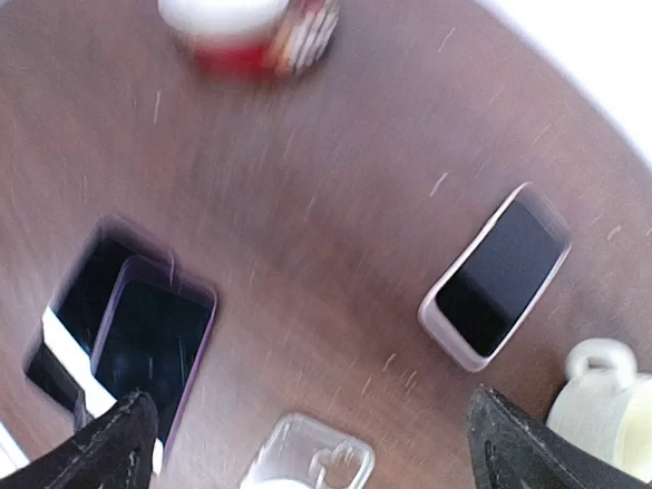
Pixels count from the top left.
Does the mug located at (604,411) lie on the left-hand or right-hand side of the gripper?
right
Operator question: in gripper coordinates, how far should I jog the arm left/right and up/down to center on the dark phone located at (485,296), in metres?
right 0.147 / down 0.087
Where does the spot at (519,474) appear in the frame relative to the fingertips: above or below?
below
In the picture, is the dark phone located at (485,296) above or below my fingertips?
above
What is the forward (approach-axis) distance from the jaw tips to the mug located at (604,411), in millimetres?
66
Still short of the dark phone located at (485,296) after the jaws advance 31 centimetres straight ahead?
no
